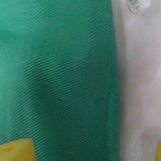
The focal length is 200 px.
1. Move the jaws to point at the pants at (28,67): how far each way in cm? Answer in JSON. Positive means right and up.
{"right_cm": -3.9, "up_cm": 2.8}
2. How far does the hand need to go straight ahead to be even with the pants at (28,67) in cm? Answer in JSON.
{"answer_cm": 3.5}
